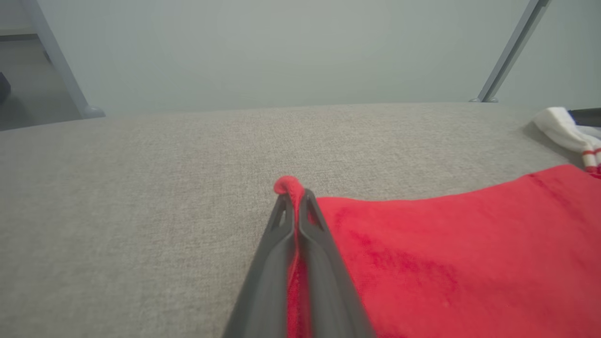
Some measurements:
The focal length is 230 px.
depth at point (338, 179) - 5.8 inches
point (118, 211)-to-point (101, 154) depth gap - 1.4 inches
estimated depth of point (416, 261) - 4.1 inches
